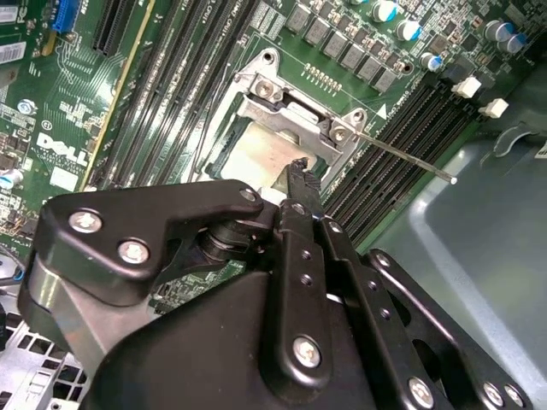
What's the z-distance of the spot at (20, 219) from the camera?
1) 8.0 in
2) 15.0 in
1) 8.0 in

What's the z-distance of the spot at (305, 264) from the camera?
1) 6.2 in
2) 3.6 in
2) 3.6 in

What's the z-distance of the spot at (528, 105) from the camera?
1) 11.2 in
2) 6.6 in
2) 6.6 in

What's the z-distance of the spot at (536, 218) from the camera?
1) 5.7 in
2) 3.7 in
1) 5.7 in

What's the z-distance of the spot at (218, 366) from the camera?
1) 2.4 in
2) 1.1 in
1) 2.4 in

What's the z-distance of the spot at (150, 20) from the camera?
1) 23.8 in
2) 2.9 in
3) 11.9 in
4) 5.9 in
4) 5.9 in

